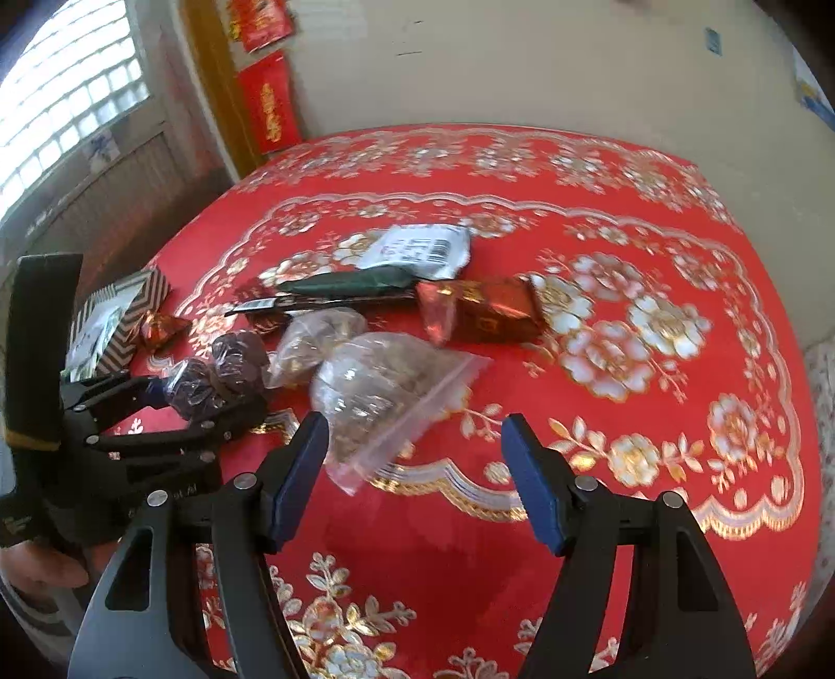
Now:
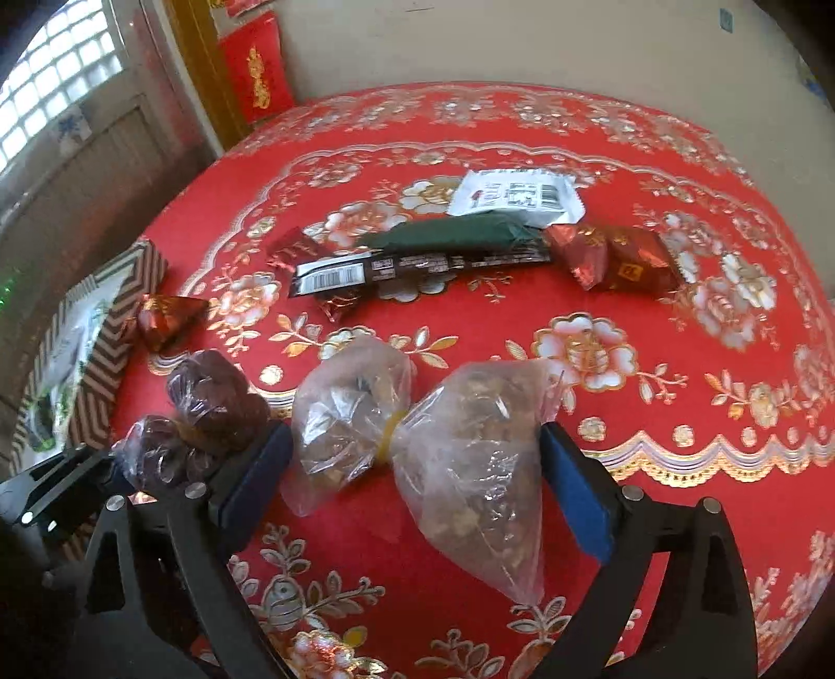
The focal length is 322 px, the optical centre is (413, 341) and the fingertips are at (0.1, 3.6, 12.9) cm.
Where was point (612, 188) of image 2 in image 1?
[527, 235]
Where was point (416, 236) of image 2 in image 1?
[313, 287]
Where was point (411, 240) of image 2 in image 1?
[309, 290]
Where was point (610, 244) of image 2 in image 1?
[460, 302]
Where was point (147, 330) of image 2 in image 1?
[146, 338]
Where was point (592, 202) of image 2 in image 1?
[494, 251]
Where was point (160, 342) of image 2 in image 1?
[155, 347]
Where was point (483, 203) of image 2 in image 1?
[384, 258]
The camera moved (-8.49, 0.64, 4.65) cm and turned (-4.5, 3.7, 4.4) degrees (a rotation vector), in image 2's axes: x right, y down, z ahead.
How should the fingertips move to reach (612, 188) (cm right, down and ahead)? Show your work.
Same point in image 1: (527, 235)
Lens distortion: too large to triangulate
Depth by eye ~ 19.8 cm
Right of the camera ~ 15.7 cm
Down from the camera ~ -12.1 cm
Offset = (right, down, depth) - fingertips = (15.7, -12.1, 19.8) - (0.1, 3.6, 12.9) = (15.6, -15.7, 6.9) cm
Is that point where the fingertips would close? no
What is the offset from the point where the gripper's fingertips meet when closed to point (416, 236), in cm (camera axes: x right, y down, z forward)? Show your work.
Same point in image 1: (313, 287)
Lens distortion: small
With the camera's turn undone = (313, 287) rotated by (4.5, -3.7, -4.4) degrees = (283, 268)
Shift in x = 283 - 416 = -133 px
Pixels from centre = 283 - 413 = -130 px
Depth = (focal length * move right - pixels from centre * move ahead) / shift = (322 * (-8.49) - (-130) * 4.65) / (-133) = (-2733.78 - (-604.5)) / (-133) = -2129.28 / (-133) = 16.0 cm
Right of the camera ~ 0.1 cm
Down from the camera ~ -5.4 cm
Offset = (right, down, depth) - fingertips = (0.1, -5.4, 16.0) - (0.1, 3.6, 12.9) = (0.0, -9.0, 3.1) cm
Is that point where the fingertips would close? no
